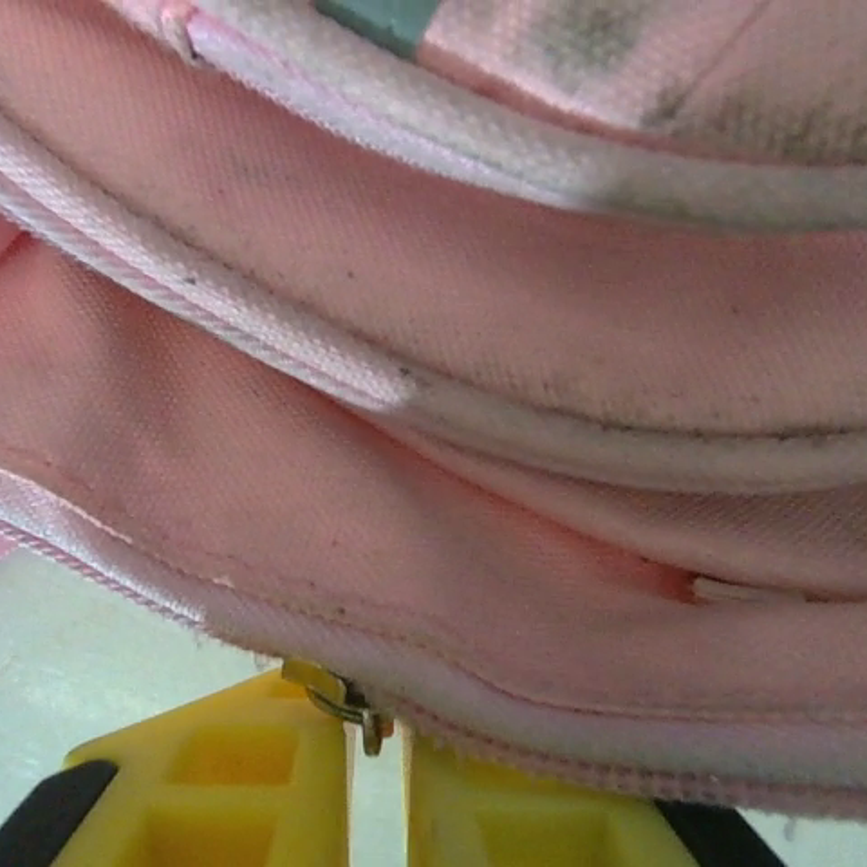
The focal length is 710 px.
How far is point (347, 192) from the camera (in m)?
0.065
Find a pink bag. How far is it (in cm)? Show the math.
Position in the image: (490, 371)
Opposite edges: (372, 42), (372, 701)
Size in pixels = 701 - 42 = 659 px
Real size ≈ 5.8 cm
Distance = focal length × real size / size in pixels = 710 × 5.8 / 659 = 6.2 cm
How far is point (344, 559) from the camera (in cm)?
6.9
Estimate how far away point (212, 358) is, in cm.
7.5
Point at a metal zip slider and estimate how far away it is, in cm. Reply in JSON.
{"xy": [333, 694], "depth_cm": 7.1}
